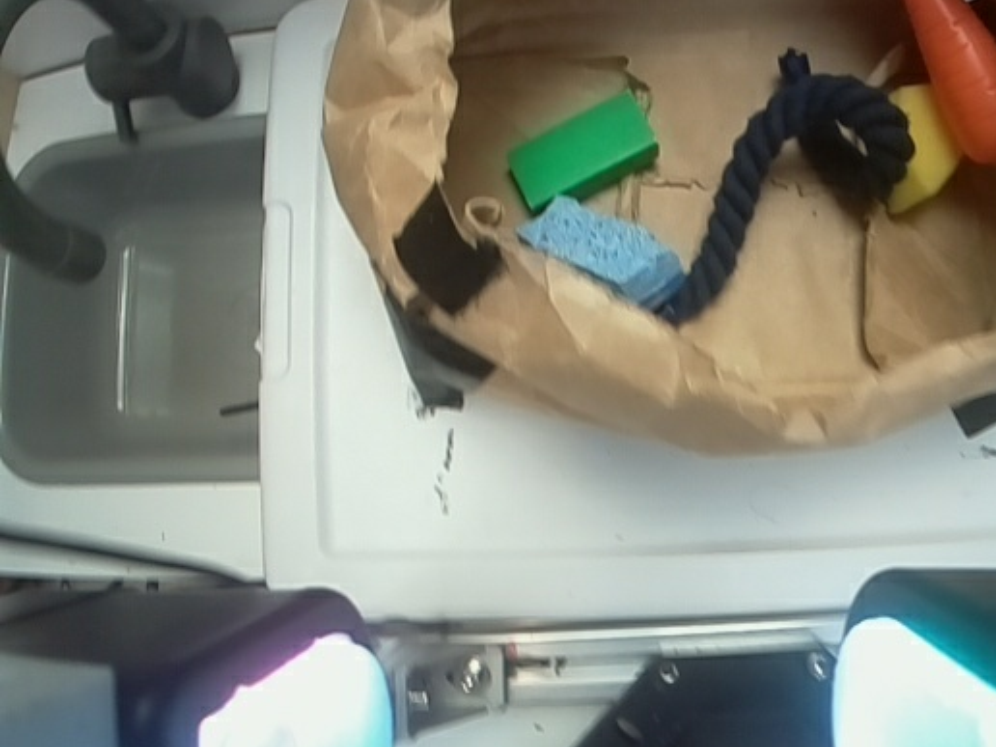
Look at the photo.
Operator: Sweeping across the image from its left edge, which of the orange carrot or the green block at (x=607, y=141) would the gripper draw level with first?
Robot: the green block
Operator: To keep the green block at (x=607, y=141) from colliding with the orange carrot, which sideways direction in the image should it not be moved, left or right?
Robot: right
Operator: If the robot turned its wrist camera as little as possible so that the yellow sponge-like block at (x=937, y=155) just slipped out of view, would it turn left or right?
Robot: left
Operator: If the yellow sponge-like block at (x=937, y=155) were knocked straight sideways toward the farther of the photo's left and right edges, which edge would it head for, left or right?
Robot: left
Operator: Is a left pan the correct fix for the paper bag at (x=859, y=321) being off-centre?
Robot: no
